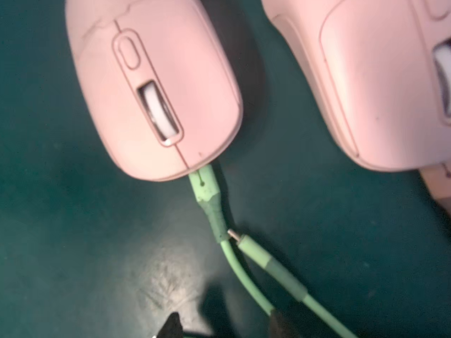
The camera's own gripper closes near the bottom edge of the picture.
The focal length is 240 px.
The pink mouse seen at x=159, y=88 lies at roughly 8.5 cm from the camera.
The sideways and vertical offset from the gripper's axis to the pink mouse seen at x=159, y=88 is 2.2 cm left and 8.1 cm up.
